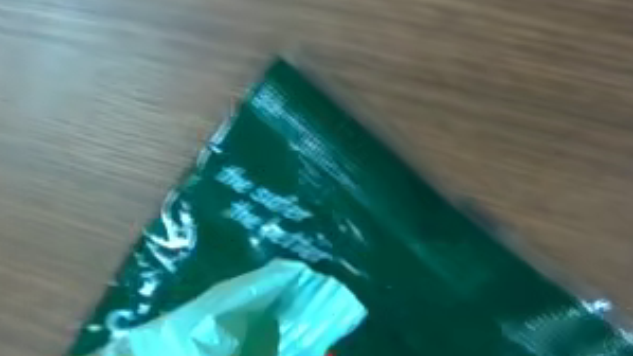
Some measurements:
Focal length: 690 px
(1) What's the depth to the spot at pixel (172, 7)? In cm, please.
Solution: 22.7 cm
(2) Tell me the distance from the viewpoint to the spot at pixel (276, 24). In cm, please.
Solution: 22.1 cm
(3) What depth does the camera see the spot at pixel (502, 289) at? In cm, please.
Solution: 20.3 cm
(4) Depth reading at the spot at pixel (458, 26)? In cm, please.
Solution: 21.1 cm
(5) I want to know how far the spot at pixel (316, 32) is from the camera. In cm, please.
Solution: 21.9 cm
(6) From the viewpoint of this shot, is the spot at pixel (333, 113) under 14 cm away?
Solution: No
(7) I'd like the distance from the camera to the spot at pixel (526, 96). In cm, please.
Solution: 20.9 cm
